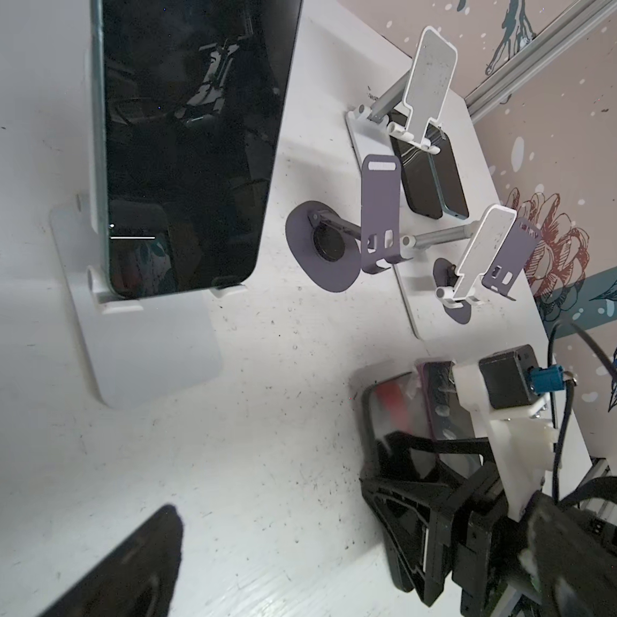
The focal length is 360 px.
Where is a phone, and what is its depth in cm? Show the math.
Position in the image: (190, 61)
Endpoints: (92, 149), (276, 149)
Apparent size = 276 − 92 = 184 px
Actual size ≈ 7.1 cm
Depth = focal length × actual size ÷ apparent size = 360 × 7.1 ÷ 184 = 13.9 cm
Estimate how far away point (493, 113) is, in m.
0.795
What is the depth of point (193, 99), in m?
0.134
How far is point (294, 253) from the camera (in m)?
0.308
